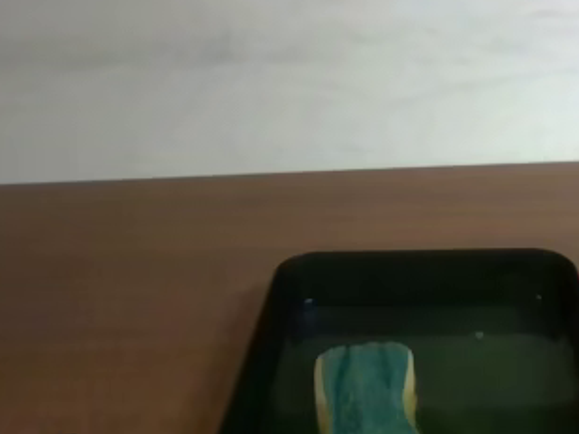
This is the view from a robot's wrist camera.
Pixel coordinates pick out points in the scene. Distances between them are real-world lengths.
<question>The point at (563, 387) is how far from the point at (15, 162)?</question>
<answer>585 millimeters.</answer>
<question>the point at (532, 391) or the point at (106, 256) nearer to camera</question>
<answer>The point at (532, 391).</answer>
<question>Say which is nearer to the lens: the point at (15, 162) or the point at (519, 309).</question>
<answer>The point at (519, 309).</answer>
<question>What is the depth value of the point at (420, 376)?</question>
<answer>341 millimeters.</answer>
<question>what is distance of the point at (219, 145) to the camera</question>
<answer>642 millimeters.</answer>
